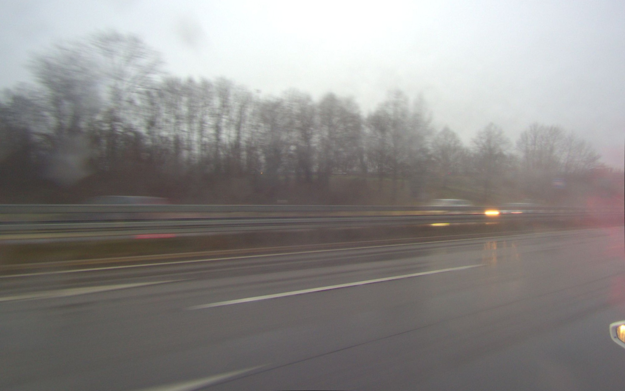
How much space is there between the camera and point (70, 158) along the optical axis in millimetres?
27150

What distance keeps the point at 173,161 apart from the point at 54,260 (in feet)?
90.2

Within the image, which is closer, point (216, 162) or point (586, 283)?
point (586, 283)

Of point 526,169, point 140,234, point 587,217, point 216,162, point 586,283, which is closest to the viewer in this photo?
point 586,283

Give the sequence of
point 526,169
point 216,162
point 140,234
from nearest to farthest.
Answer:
1. point 140,234
2. point 526,169
3. point 216,162

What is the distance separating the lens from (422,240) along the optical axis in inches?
453

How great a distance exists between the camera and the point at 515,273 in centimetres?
645

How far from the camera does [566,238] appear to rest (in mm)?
19992

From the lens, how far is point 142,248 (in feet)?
25.7

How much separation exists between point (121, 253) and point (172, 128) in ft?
169

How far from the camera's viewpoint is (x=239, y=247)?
871 centimetres

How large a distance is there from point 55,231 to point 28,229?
48 centimetres

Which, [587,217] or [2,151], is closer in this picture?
[587,217]

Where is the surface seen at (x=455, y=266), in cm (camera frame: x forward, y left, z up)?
(710, -311, -145)

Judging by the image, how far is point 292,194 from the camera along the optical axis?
3573cm

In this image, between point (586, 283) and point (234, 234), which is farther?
point (234, 234)

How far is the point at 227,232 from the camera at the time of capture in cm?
1046

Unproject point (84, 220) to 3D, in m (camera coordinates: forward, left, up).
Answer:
(8.32, 5.99, -0.56)

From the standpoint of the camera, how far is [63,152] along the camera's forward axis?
88.5 feet

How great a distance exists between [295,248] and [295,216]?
1.60 m

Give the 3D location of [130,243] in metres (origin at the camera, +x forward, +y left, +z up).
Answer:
(8.31, 4.79, -1.14)

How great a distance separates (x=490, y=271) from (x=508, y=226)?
11.1 m

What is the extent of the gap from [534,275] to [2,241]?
12.5 metres
